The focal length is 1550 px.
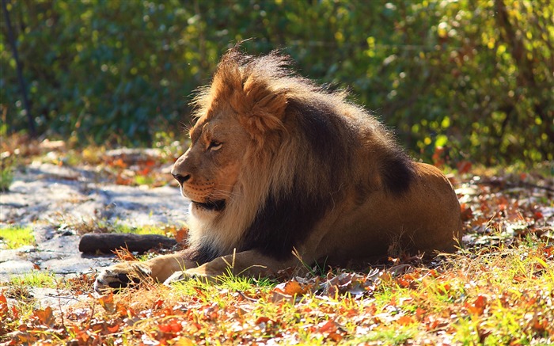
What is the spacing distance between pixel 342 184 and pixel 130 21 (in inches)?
644

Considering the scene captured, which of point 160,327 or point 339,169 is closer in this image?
point 160,327

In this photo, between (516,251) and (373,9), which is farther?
(373,9)

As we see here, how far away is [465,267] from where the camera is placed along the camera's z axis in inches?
332

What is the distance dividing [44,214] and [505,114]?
8894mm

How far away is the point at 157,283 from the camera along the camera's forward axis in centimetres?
882

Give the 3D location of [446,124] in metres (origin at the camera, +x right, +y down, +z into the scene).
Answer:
(2.38, -0.68, 21.73)

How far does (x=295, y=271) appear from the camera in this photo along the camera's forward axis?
883 centimetres

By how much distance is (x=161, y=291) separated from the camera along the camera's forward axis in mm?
8250

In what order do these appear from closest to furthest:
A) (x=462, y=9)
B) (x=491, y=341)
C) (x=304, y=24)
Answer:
(x=491, y=341)
(x=462, y=9)
(x=304, y=24)

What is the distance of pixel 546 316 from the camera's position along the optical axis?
6414 mm

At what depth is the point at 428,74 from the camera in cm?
2039

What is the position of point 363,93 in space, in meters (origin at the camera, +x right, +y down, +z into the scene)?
(1.23, -1.13, 21.92)

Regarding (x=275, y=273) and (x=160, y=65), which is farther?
(x=160, y=65)

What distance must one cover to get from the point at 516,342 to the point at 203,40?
60.3ft

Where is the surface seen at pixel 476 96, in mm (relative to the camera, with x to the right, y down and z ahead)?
(2692, -1034, 20859)

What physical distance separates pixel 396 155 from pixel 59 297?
2.25 metres

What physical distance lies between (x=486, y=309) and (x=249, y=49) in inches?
680

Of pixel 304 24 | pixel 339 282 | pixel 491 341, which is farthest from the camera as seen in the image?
pixel 304 24

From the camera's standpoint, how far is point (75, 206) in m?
14.5

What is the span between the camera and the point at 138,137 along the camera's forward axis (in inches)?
1001

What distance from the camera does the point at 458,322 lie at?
6.57 m

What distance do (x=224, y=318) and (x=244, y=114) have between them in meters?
2.38
